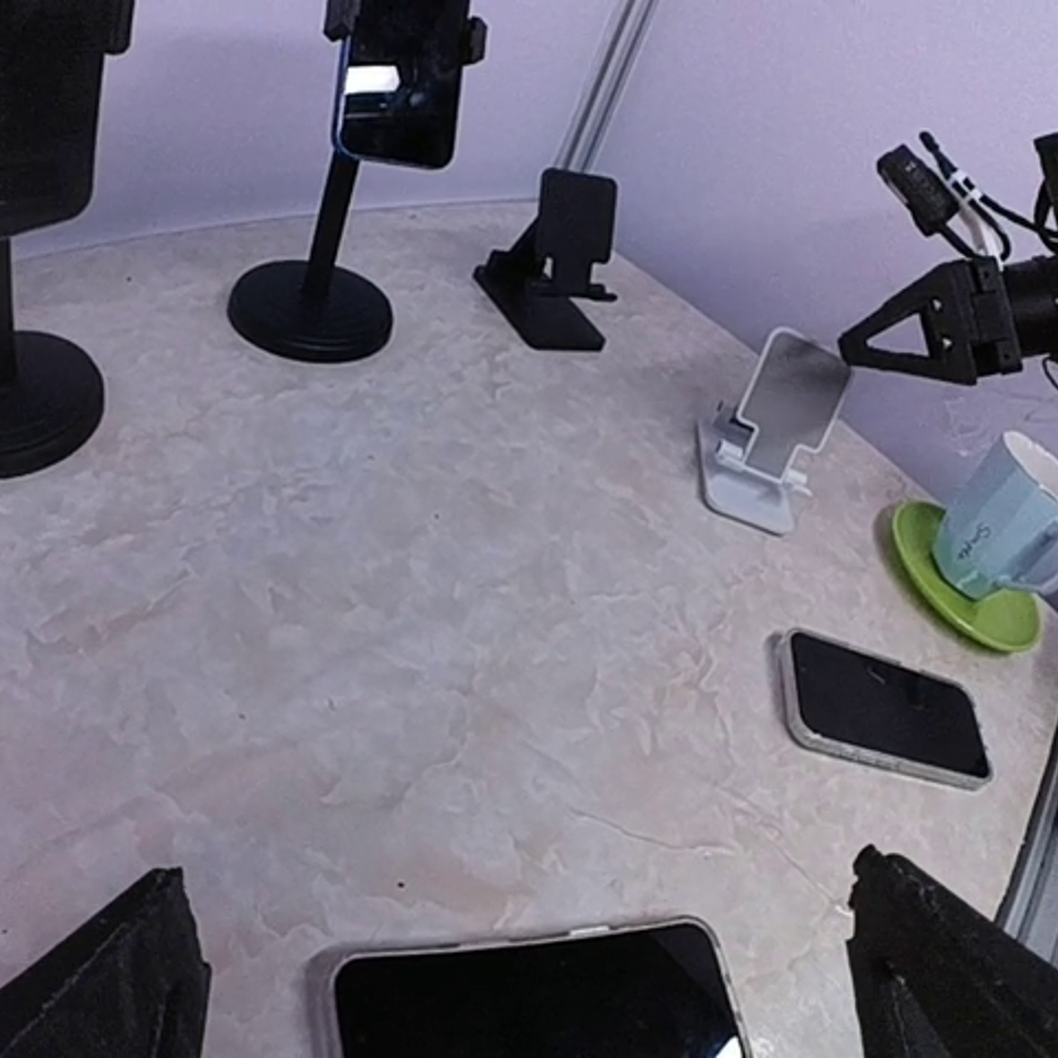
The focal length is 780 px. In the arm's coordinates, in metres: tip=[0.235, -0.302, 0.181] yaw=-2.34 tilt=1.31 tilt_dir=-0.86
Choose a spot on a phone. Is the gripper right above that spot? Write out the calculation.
Phone: at (858, 706)
Going straight down, the gripper lands: below the picture
Offset right in the picture ≈ 0.247 m
Offset up in the picture ≈ 0.188 m
Picture right, in the arm's axes = (cos(yaw), sin(yaw)) = (cos(-2.34), sin(-2.34)) = (-0.696, -0.718)
Picture up, in the arm's axes = (-sin(yaw), cos(yaw)) = (0.718, -0.696)
Move = offset right × picture right + offset up × picture up = 0.247 × (-0.696, -0.718) + 0.188 × (0.718, -0.696) = (-0.037, -0.308) m
Goal = tip + move = (0.235, -0.302) + (-0.037, -0.308) = (0.198, -0.610) m
Distance to move = √((-0.037)² + (-0.308)²) = 0.310 m
Lined up (within 0.02 m)? 0.310 ≥ 0.02, so no
